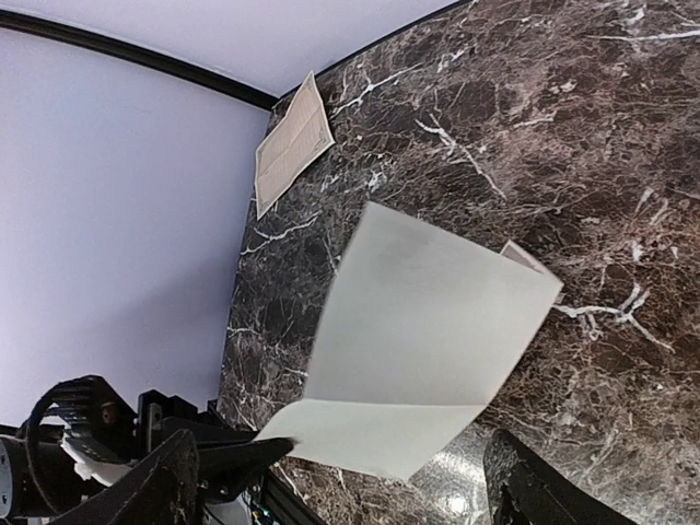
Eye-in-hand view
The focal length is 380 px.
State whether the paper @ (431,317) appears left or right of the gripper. Right
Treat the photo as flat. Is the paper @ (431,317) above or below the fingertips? Above
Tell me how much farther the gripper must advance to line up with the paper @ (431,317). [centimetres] 8.5 centimetres
